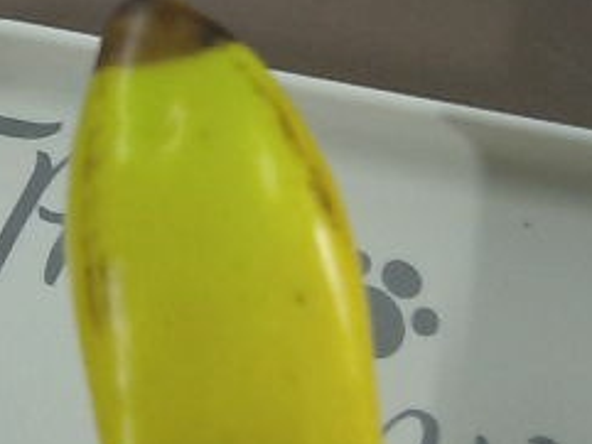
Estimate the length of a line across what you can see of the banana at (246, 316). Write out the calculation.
True size ≈ 3.6 cm
Endpoints: (82, 340), (367, 299)
Size in the image = √((367 - 82)² + (340 - 299)²) = 288 px
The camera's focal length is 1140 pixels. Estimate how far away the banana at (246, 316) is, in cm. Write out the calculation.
Distance from the camera = focal length × true size / size in the image = 1140 × 3.6 / 288 = 14.2 cm
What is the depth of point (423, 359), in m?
0.21
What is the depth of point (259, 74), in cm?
14.2
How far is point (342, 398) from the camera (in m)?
0.14
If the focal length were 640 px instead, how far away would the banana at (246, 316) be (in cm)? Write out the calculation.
Distance from the camera = focal length × true size / size in the image = 640 × 3.6 / 288 = 8.0 cm
